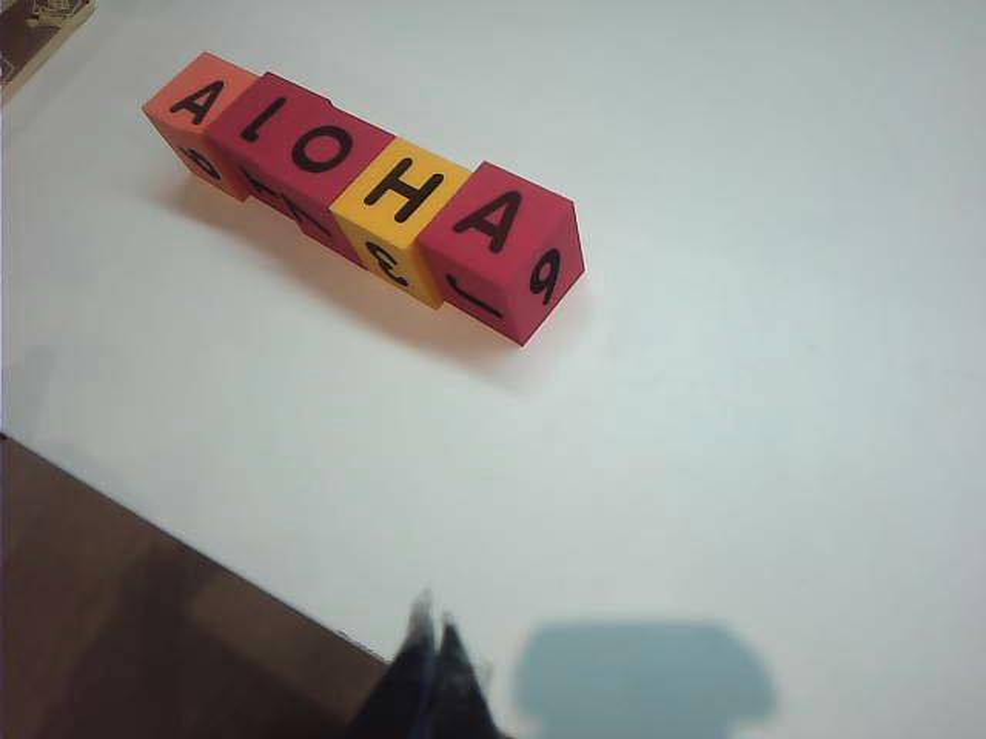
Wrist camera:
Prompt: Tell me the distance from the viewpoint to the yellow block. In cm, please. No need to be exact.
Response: 32

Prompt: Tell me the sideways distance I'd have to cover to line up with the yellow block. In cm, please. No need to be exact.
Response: left by 4

